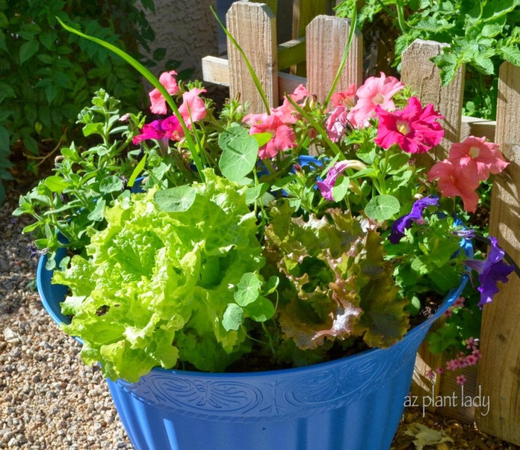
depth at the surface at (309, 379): 1.106 meters
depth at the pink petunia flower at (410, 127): 1.178 meters
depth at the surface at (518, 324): 1.401 meters
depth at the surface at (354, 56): 1.430 meters
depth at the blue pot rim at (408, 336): 1.153 meters
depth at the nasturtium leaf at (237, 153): 1.155 meters
